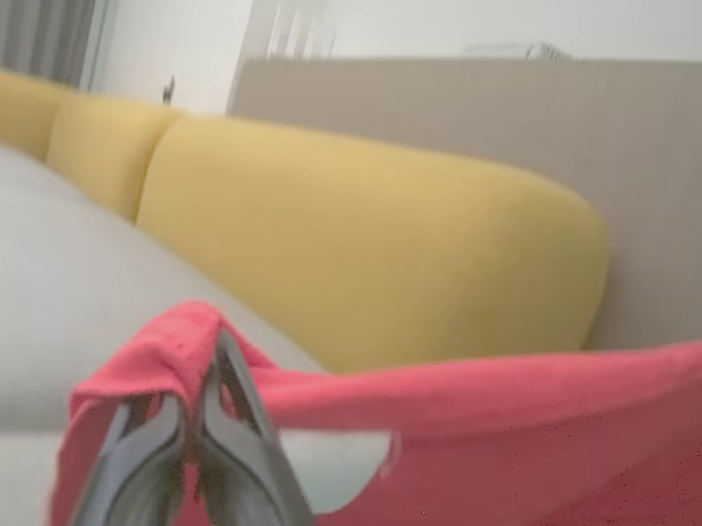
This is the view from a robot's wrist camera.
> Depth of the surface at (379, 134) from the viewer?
about 1.428 metres
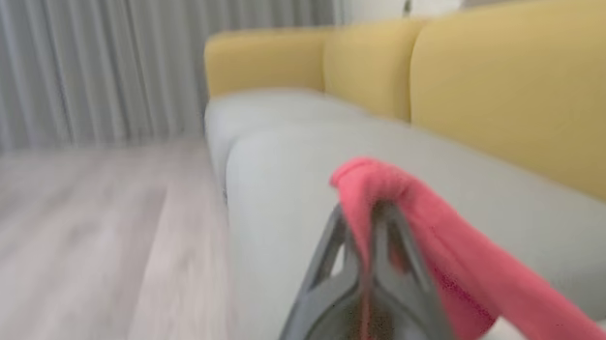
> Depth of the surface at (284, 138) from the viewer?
about 1.259 metres
